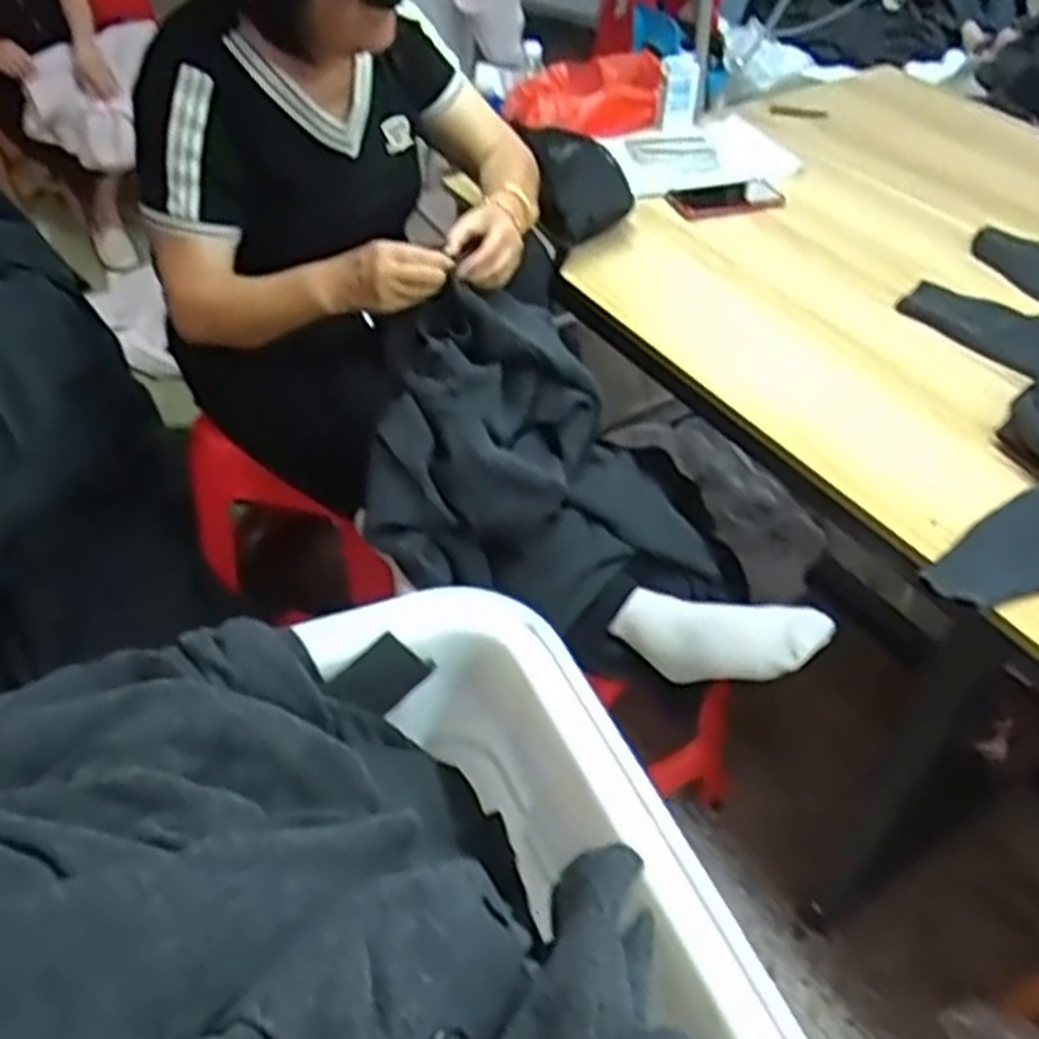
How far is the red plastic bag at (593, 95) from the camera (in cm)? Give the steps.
Opposite edges: (502, 107), (663, 90)
True span: about 28.3 cm
Apparent span = sqrt((663 - 502)^2 + (107 - 90)^2) = 162 px
Focal length: about 970 px
Distance = focal length * true span / apparent span = 970 * 28.3 / 162 = 169.5 cm
